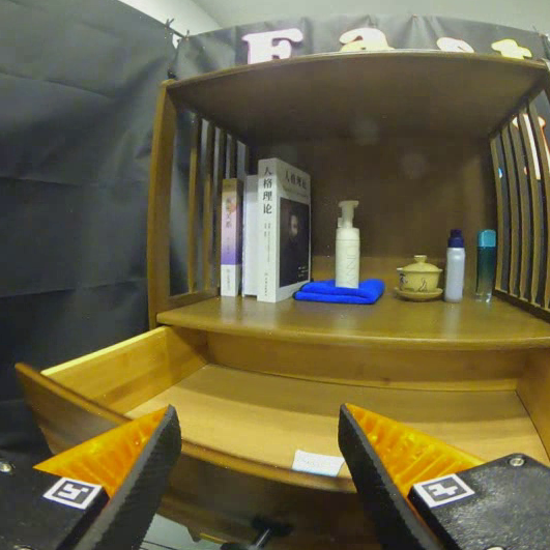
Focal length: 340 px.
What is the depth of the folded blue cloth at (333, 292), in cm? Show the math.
Physical size ≈ 14.4 cm
Opposite edges: (297, 292), (382, 292)
Apparent size = 382 − 297 = 85 px
Depth = focal length × physical size ÷ apparent size = 340 × 14.4 ÷ 85 = 57.6 cm
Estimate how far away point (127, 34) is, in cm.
103.1
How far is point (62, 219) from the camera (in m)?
0.88
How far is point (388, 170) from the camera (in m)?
0.64
